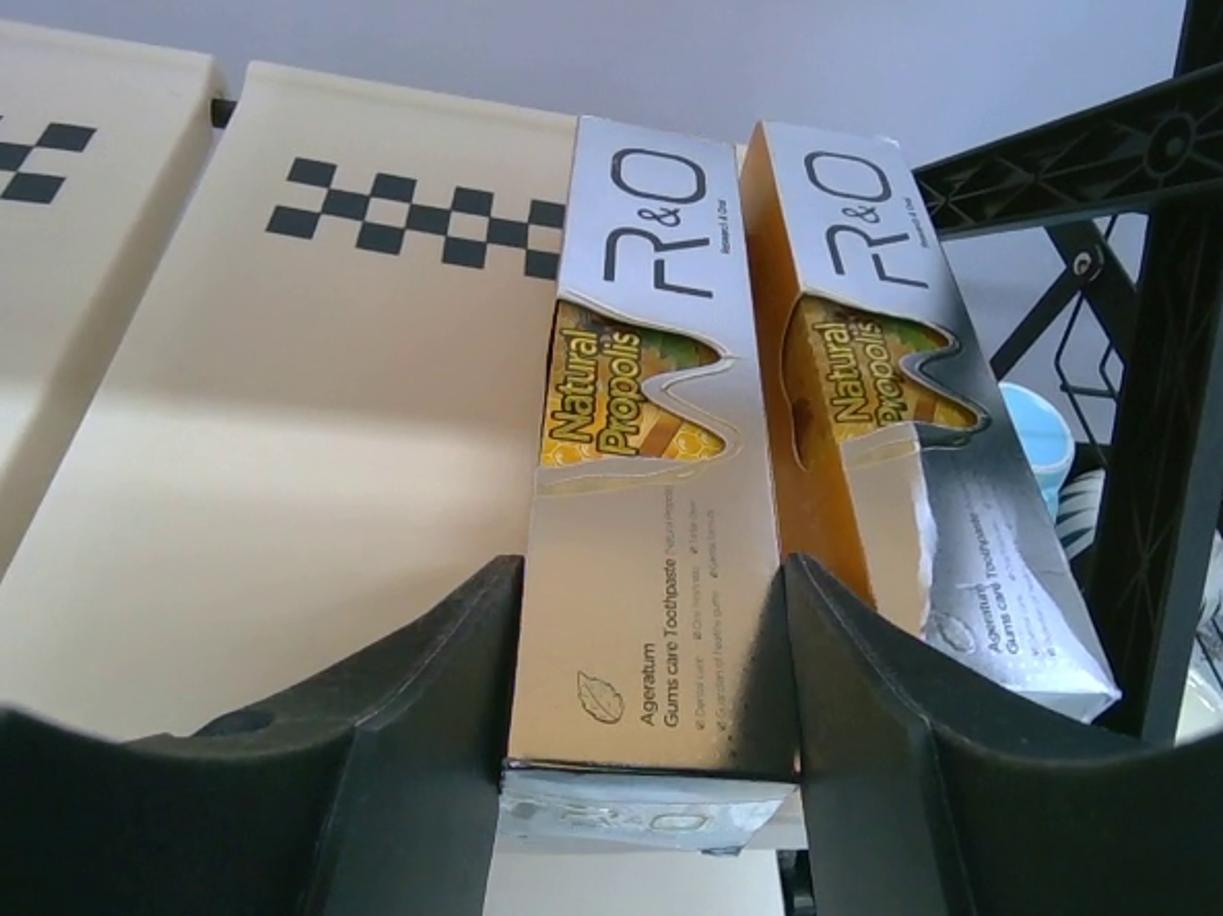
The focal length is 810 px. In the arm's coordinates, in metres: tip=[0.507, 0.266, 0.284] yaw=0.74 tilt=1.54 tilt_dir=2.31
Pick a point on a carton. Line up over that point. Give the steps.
Carton: pixel (652, 735)
Going straight down, the gripper lands at: (653, 575)
Error right in the image: about -0.001 m
Error up in the image: about -0.033 m
Image right, in the arm's axes = (cos(yaw), sin(yaw)) = (cos(0.74), sin(0.74)) = (0.738, 0.674)
Image up, in the arm's axes = (-sin(yaw), cos(yaw)) = (-0.674, 0.738)
Move = error right * image right + error up * image up = -0.001 * (0.738, 0.674) + (-0.033) * (-0.674, 0.738) = (0.022, -0.025) m
Target = tip + move = (0.507, 0.266) + (0.022, -0.025) = (0.529, 0.241) m
Length of the move = sqrt(0.022^2 + (-0.025)^2) = 0.033 m
Lined up before the move (within 0.02 m)? 0.033 >= 0.02, so no
